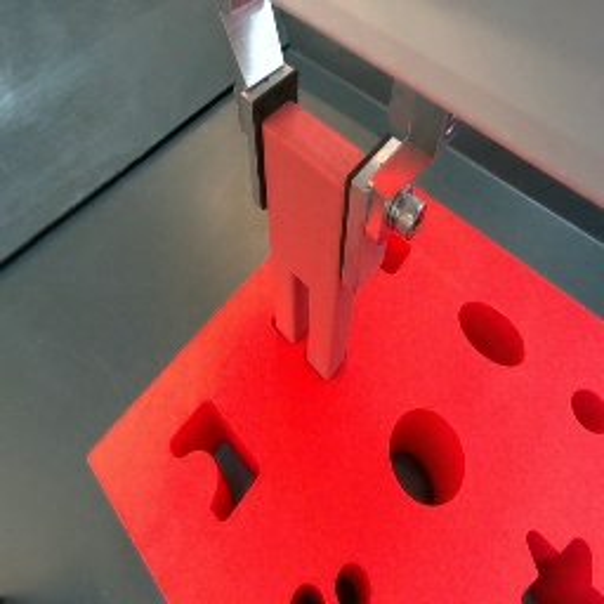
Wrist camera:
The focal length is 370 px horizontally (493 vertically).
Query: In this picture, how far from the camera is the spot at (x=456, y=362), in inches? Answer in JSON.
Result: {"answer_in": 7.7}
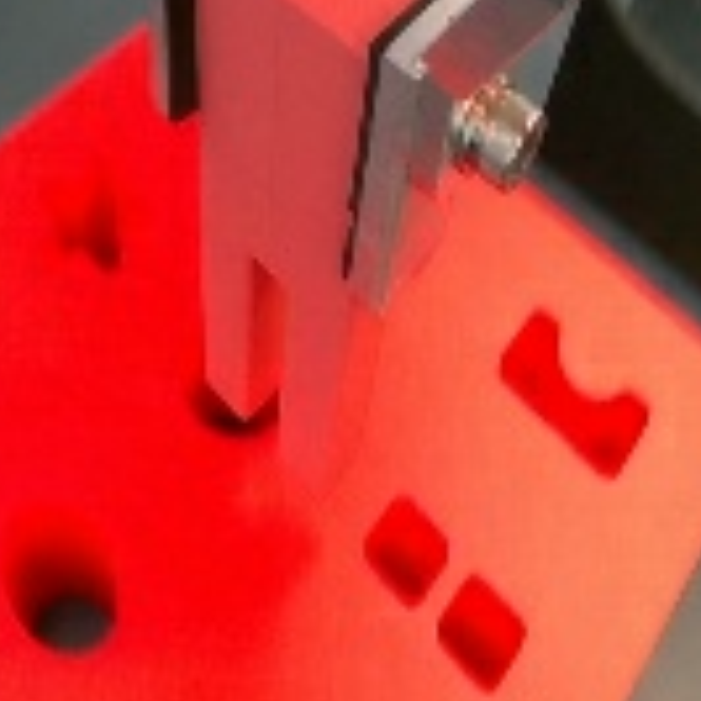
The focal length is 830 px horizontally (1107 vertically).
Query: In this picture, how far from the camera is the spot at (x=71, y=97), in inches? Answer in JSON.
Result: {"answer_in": 11.0}
